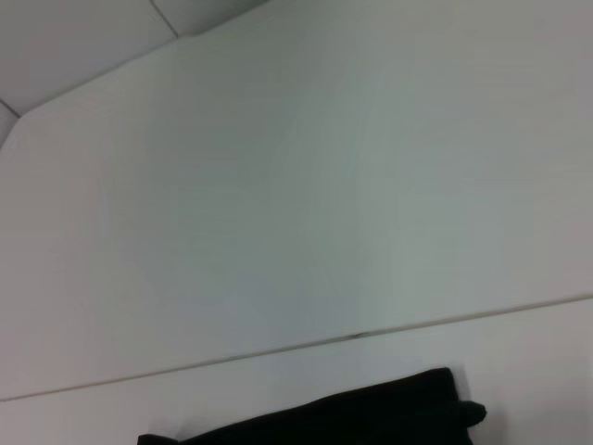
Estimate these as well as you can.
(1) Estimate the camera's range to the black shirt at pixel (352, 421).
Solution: 37.2 cm.
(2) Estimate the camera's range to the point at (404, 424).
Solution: 34.7 cm.
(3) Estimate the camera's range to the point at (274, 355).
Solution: 44.0 cm.
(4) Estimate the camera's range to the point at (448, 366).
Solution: 36.5 cm.
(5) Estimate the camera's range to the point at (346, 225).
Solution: 48.5 cm.
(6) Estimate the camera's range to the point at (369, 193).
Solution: 49.5 cm.
